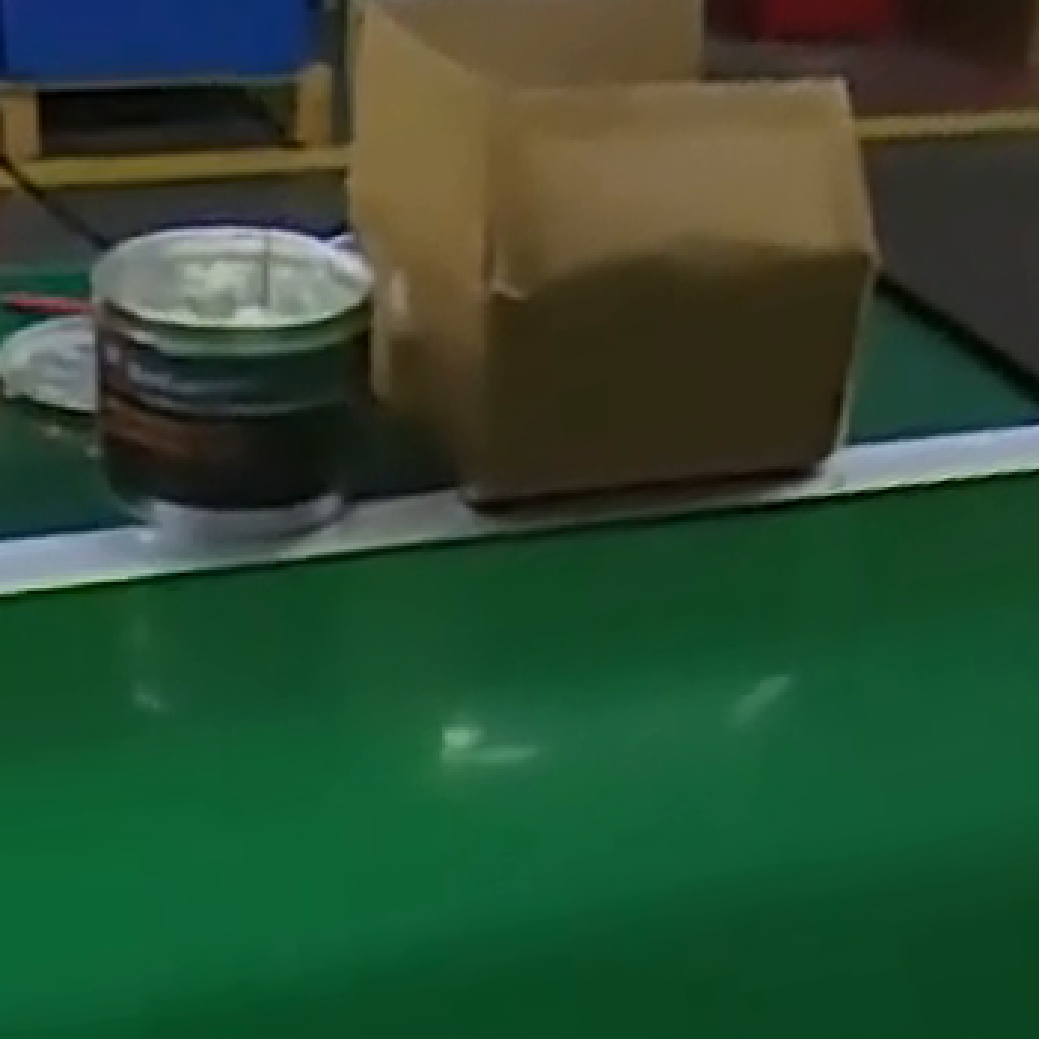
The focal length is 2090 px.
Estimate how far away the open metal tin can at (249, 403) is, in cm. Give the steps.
Edge pixels: (226, 225), (226, 542)
Real size: about 14.9 cm
Apparent size = 542 - 225 = 317 px
Distance from the camera = focal length * real size / apparent size = 2090 * 14.9 / 317 = 98.2 cm
